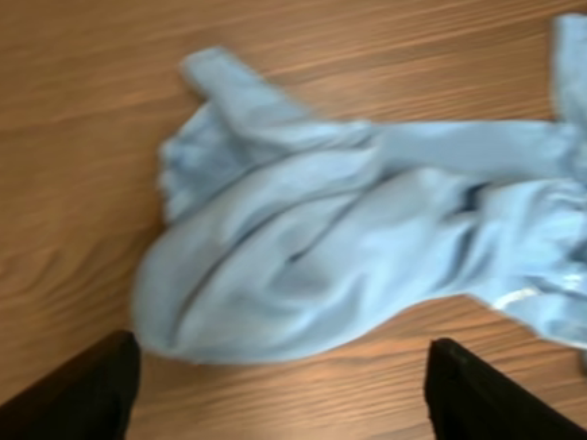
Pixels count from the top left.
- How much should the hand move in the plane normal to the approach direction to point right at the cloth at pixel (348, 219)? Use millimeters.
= 44 to the right / 77 down
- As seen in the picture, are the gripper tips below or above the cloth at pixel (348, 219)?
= below
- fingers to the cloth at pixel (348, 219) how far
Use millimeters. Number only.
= 218
